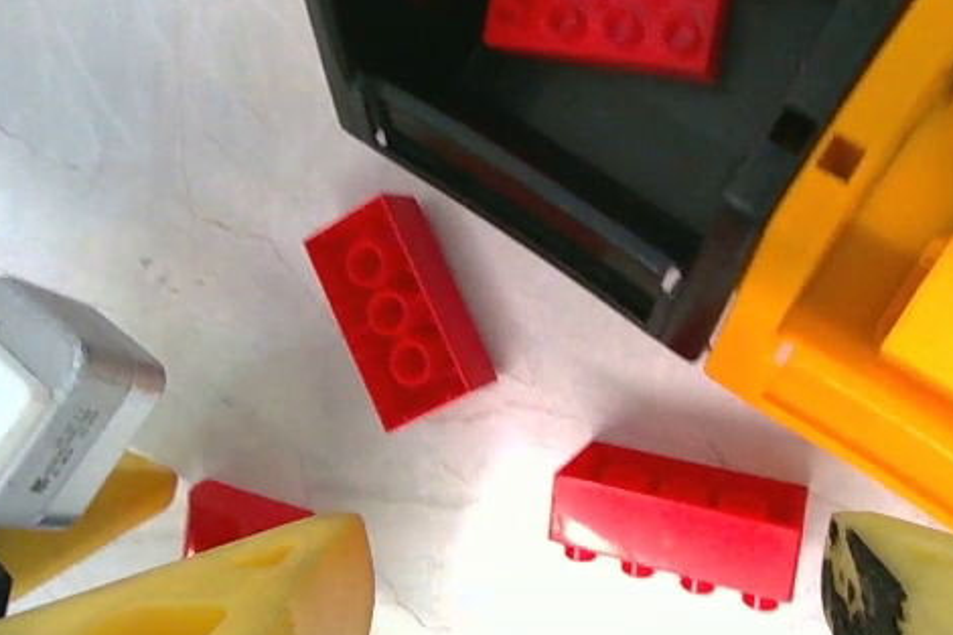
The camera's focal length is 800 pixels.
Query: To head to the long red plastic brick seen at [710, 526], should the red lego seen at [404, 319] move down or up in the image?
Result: down
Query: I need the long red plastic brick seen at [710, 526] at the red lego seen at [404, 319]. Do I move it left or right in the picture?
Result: left
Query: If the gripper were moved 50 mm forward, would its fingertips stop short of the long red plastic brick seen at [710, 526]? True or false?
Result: true
